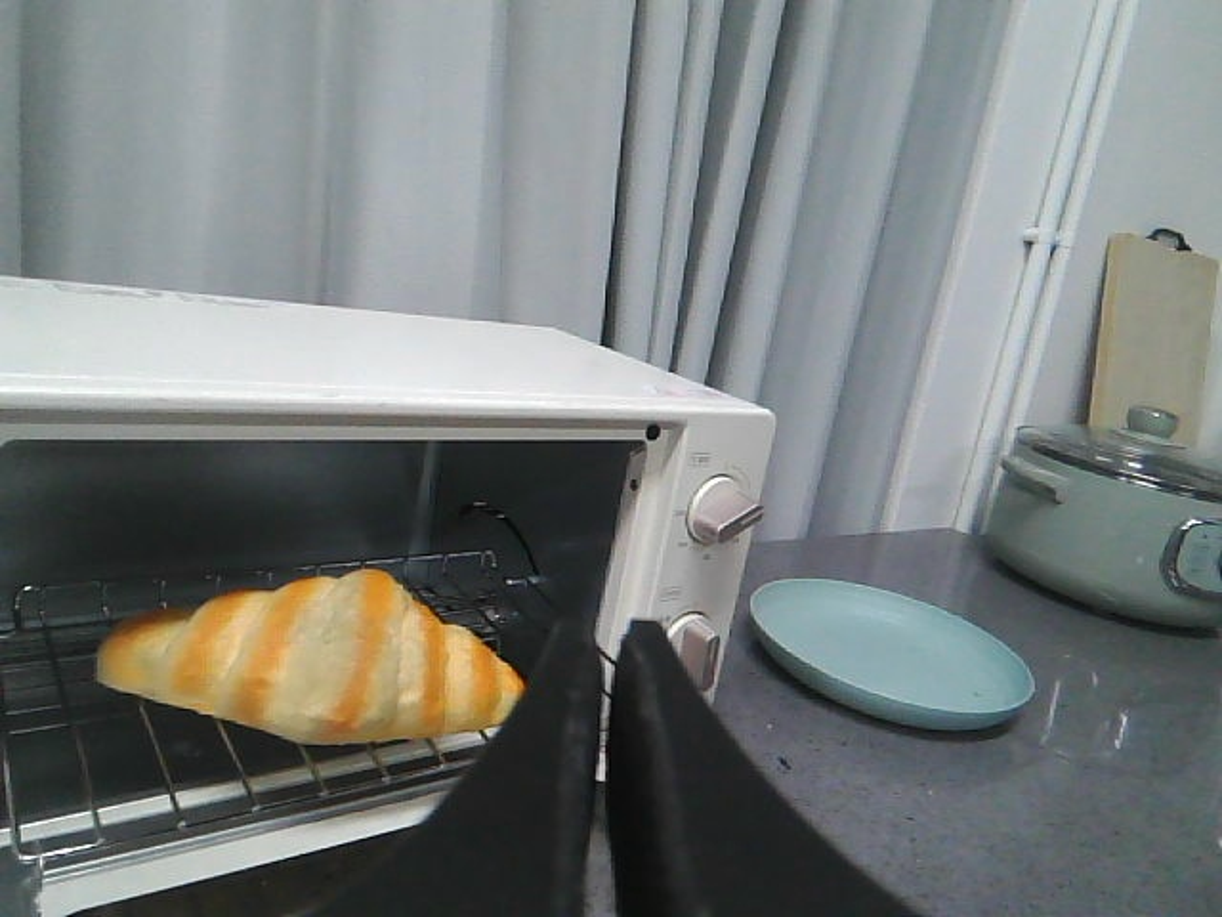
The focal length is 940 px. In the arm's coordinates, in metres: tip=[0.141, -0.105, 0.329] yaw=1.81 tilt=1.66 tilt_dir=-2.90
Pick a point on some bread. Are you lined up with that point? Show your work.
Bread: pixel (310, 656)
Going straight down, the gripper lands: below the image
Offset right in the image ~ -0.096 m
Offset up in the image ~ 0.201 m
Image right, in the arm's axes = (cos(yaw), sin(yaw)) = (cos(1.81), sin(1.81)) = (-0.237, 0.972)
Image up, in the arm's axes = (-sin(yaw), cos(yaw)) = (-0.972, -0.237)
Move = offset right * image right + offset up * image up = -0.096 * (-0.237, 0.972) + 0.201 * (-0.972, -0.237) = (-0.173, -0.141) m
Goal = tip + move = (0.141, -0.105) + (-0.173, -0.141) = (-0.032, -0.246) m
Distance to move = sqrt((-0.173)**2 + (-0.141)**2) = 0.223 m
Lined up (within 0.02 m)? 0.223 >= 0.02, so no
